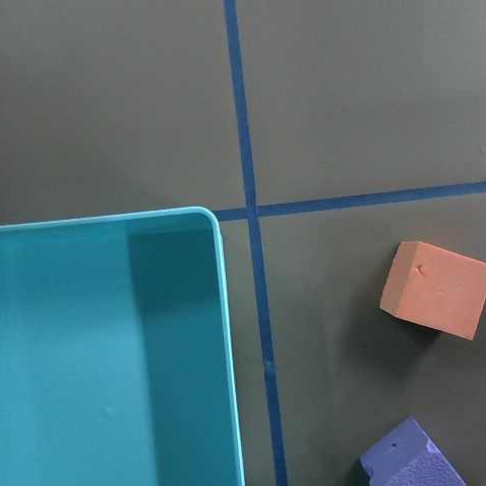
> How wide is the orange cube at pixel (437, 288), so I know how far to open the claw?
about 77 millimetres
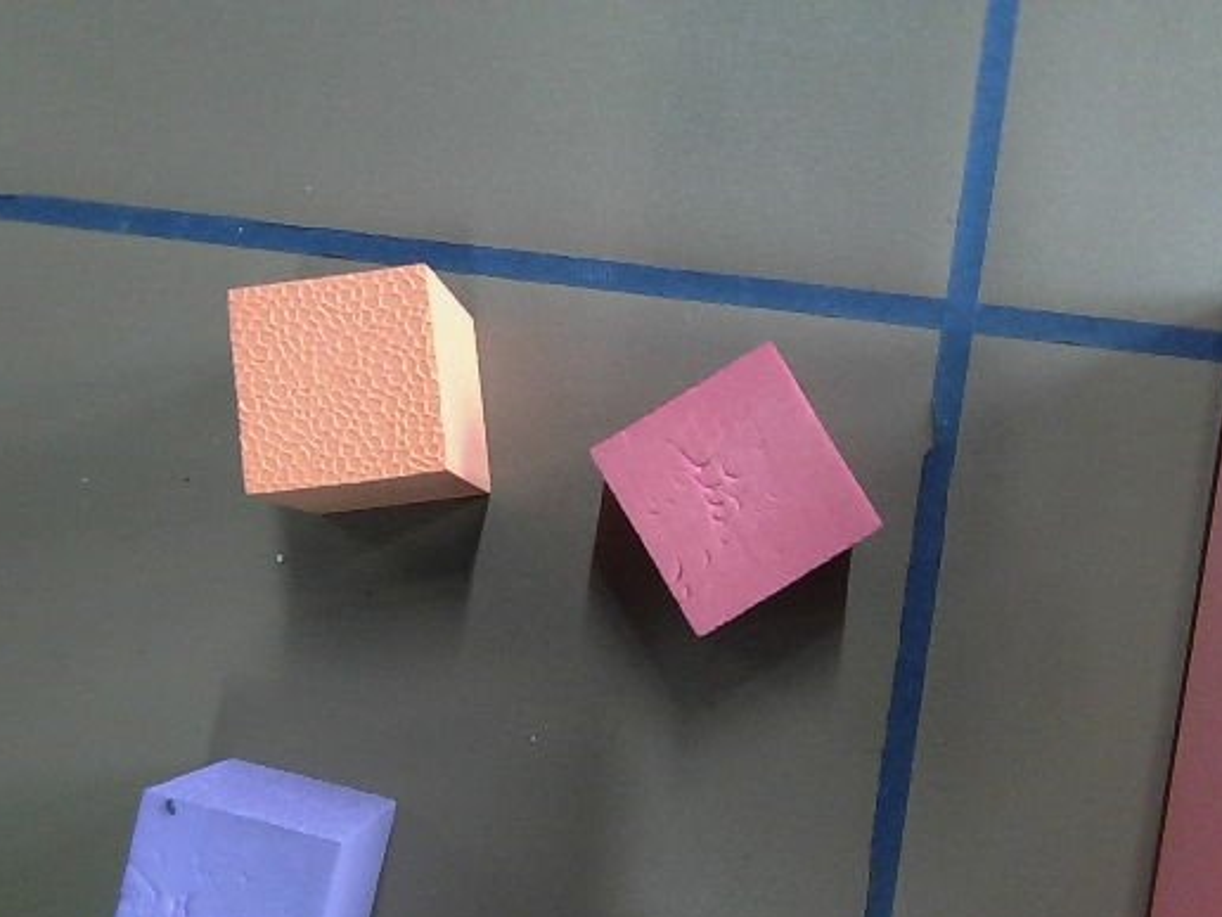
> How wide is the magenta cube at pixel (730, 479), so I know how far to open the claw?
about 59 millimetres
